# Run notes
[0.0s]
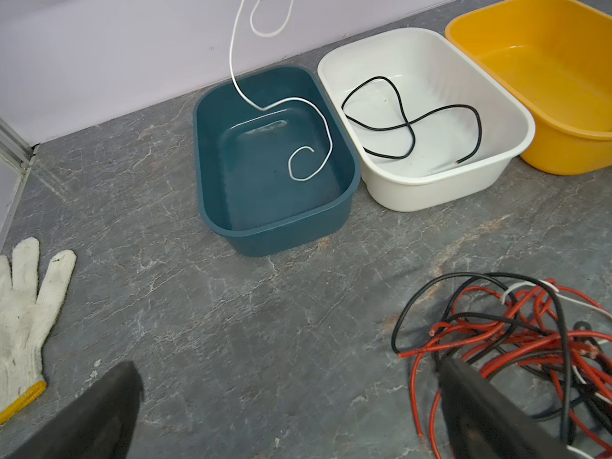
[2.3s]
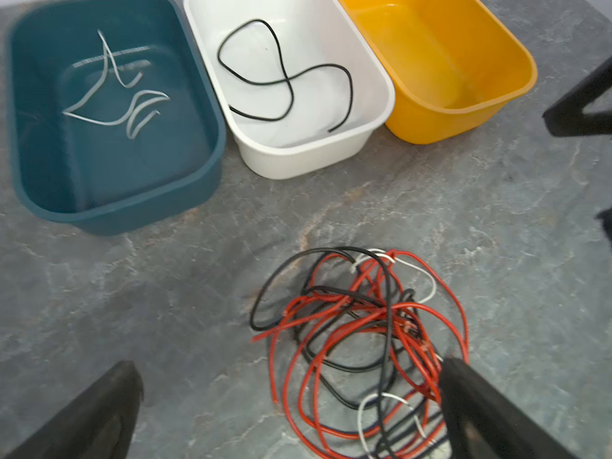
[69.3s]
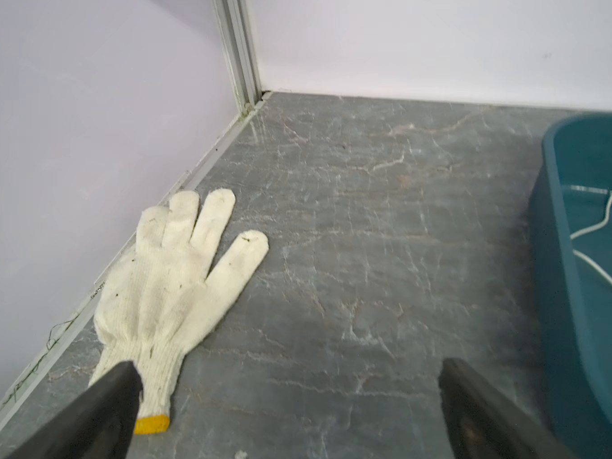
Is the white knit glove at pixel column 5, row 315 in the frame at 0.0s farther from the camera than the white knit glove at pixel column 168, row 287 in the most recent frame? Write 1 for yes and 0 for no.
1
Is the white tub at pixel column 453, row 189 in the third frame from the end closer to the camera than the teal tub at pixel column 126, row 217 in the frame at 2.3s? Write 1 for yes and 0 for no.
0
